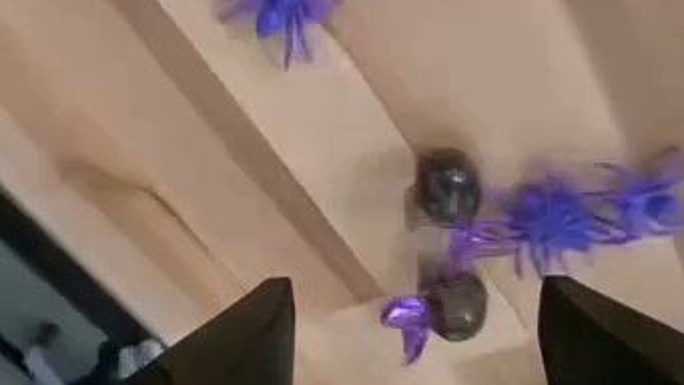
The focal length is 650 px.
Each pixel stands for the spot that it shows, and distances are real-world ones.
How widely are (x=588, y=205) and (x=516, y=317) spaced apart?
1.96 inches

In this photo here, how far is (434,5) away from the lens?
0.155 metres

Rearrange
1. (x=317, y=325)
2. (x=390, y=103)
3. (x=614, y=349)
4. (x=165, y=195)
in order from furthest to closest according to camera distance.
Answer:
1. (x=317, y=325)
2. (x=165, y=195)
3. (x=390, y=103)
4. (x=614, y=349)

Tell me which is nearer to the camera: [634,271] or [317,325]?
[634,271]

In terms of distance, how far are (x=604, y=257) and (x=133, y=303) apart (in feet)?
0.542

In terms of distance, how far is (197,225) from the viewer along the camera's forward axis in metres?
0.213

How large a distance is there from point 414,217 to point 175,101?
0.077 metres

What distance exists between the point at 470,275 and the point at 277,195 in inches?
2.54

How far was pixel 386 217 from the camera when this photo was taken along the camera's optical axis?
19.6 cm

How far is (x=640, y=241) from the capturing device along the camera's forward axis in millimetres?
182

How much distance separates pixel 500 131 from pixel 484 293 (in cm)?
5.6

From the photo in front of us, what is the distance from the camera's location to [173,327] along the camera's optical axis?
24.8 cm

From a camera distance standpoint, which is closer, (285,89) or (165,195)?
(285,89)

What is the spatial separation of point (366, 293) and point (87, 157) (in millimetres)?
99

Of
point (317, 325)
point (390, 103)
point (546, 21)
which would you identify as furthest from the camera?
point (317, 325)

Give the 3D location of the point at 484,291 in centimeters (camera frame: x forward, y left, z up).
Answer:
(20.1, -4.5, -3.1)

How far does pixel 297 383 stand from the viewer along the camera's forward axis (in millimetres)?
253

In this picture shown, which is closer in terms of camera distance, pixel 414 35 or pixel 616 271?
pixel 414 35

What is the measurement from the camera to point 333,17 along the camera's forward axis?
0.161 m

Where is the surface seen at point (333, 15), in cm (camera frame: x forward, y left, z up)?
(16.1, 0.2, 4.4)

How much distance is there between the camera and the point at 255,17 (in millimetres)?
166

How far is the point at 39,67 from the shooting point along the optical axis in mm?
188

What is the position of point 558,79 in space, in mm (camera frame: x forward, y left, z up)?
(159, -54, 28)
